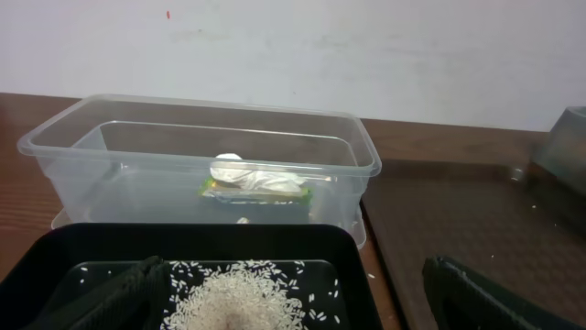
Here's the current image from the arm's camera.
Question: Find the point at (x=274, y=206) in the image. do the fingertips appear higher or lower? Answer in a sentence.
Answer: In the image, the fingertips appear lower than the point at (x=274, y=206).

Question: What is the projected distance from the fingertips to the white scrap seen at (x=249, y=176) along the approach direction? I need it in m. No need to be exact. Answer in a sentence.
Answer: Looking down the gripper's axis, the fingertips are behind the white scrap seen at (x=249, y=176) by 0.16 m.

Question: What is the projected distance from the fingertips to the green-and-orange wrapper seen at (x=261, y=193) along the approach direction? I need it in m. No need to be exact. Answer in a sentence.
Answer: Looking down the gripper's axis, the fingertips are behind the green-and-orange wrapper seen at (x=261, y=193) by 0.17 m.

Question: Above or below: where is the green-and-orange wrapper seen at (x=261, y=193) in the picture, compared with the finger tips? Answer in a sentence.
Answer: In the picture, the green-and-orange wrapper seen at (x=261, y=193) is above the finger tips.

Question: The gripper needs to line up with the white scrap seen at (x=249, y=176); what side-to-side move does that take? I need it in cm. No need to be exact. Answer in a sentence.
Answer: With respect to the gripper tips, the lateral displacement of the white scrap seen at (x=249, y=176) is 4 cm left.

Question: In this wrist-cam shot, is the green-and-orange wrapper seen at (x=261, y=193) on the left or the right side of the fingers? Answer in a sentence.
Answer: The green-and-orange wrapper seen at (x=261, y=193) is positioned to the gripper's left.

